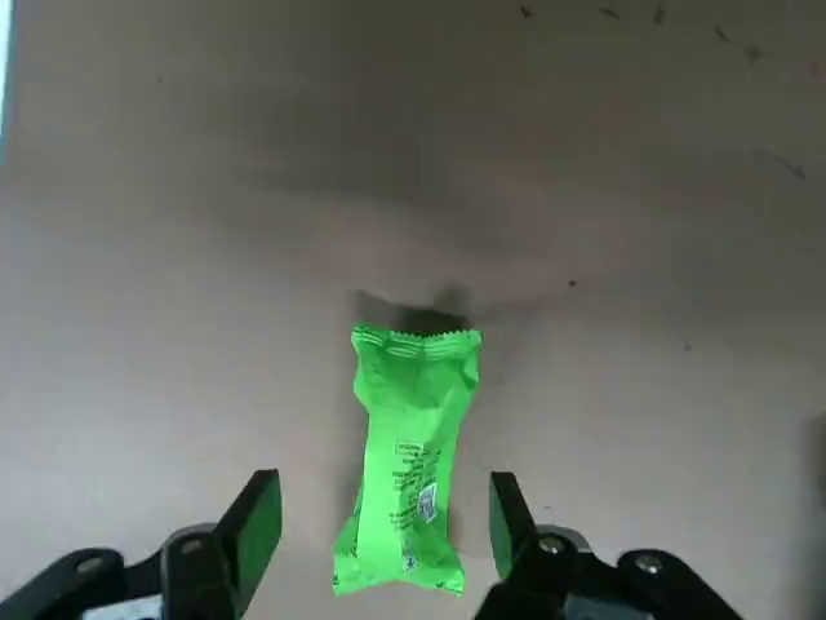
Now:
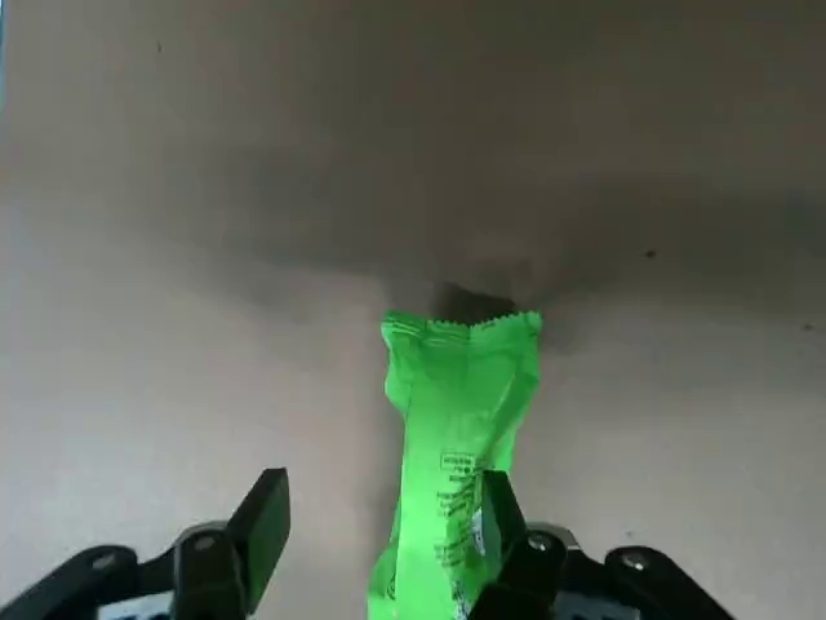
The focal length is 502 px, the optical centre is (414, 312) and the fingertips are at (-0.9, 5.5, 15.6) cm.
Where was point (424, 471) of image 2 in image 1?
[383, 455]
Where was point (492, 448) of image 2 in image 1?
[438, 437]
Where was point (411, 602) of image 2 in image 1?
[369, 558]
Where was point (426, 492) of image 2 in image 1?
[384, 472]
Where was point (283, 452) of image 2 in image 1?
[261, 442]
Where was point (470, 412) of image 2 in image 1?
[421, 408]
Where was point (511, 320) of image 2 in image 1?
[457, 336]
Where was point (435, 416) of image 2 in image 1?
[393, 411]
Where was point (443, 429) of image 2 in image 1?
[399, 422]
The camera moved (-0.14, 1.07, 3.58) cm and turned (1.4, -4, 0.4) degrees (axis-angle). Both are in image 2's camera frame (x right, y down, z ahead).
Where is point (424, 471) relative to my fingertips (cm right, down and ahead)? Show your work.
Match in image 1: (383, 455)
Lens distortion: small
Without the rotation = (383, 455) rotated by (-1.4, 4, -0.4) degrees = (419, 468)
Shift in x = 419 - 424 = -5 px, too small to triangulate
Estimated depth ≈ 14.5 cm
Right of the camera = (x - centre x) × depth / focal length = (424 - 414) × 14.5 / 502 = 0.3 cm
Down from the camera = (y - centre y) × depth / focal length = (471 - 312) × 14.5 / 502 = 4.6 cm
Offset = (right, down, depth) - fingertips = (0.3, 4.6, 14.5) - (-0.9, 5.5, 15.6) = (1.2, -0.9, -1.1) cm
Is that point where the fingertips would close? yes
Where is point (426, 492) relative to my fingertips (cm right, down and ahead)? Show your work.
Match in image 1: (384, 472)
Lens distortion: small
Without the rotation = (384, 472) rotated by (-1.4, 4, -0.4) degrees = (420, 485)
Shift in y = 485 - 492 = -7 px, too small to triangulate
Estimated depth ≈ 14.5 cm
Right of the camera = (x - centre x) × depth / focal length = (426 - 414) × 14.5 / 502 = 0.3 cm
Down from the camera = (y - centre y) × depth / focal length = (492 - 312) × 14.5 / 502 = 5.2 cm
Offset = (right, down, depth) - fingertips = (0.3, 5.2, 14.5) - (-0.9, 5.5, 15.6) = (1.2, -0.3, -1.1) cm
Is that point where the fingertips would close? yes
